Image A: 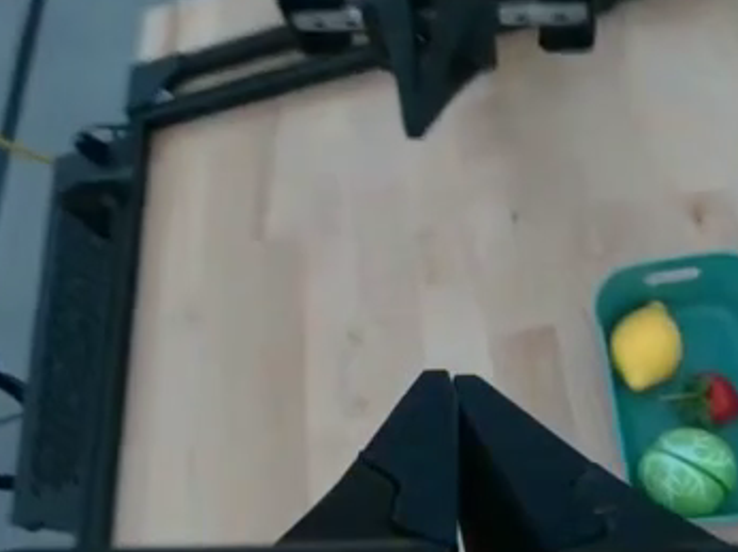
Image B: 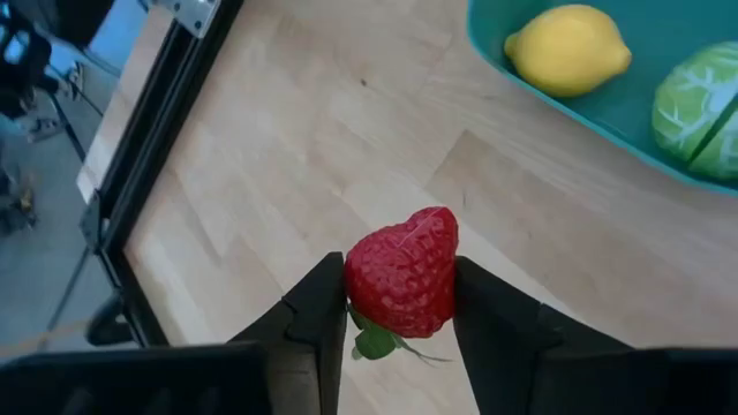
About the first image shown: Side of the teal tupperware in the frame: right.
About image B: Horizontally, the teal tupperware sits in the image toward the right.
